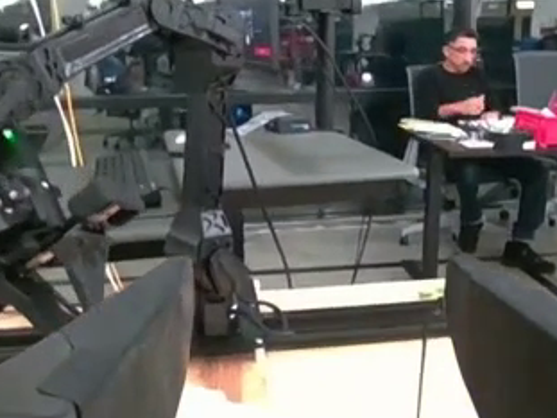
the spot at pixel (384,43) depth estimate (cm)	401.5
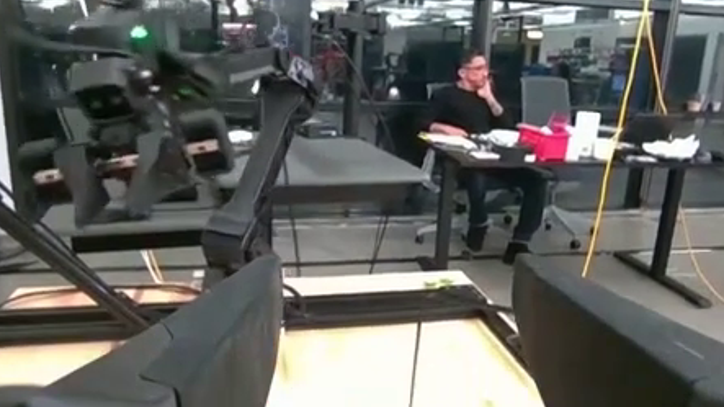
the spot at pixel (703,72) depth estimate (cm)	458.0
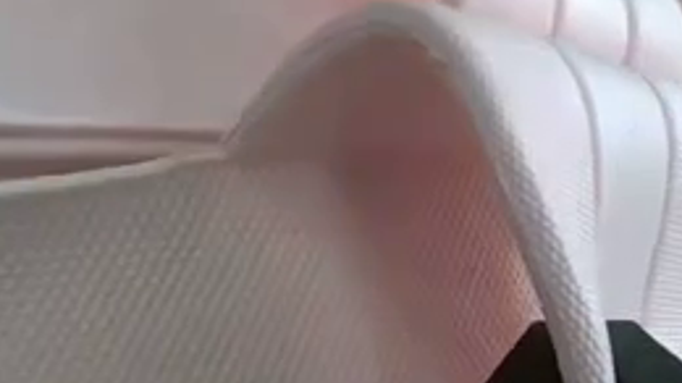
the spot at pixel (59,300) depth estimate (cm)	13.1
